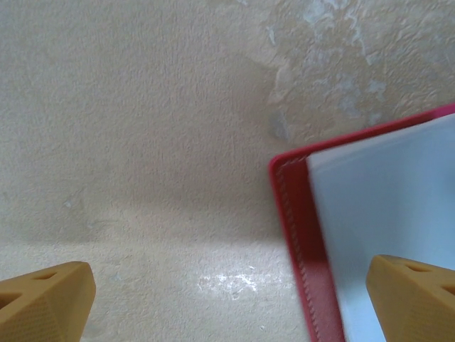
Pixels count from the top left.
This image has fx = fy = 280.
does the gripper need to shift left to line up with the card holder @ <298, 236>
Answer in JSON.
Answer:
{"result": false}
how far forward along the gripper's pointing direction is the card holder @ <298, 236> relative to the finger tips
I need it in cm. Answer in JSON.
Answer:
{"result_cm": 1.4}
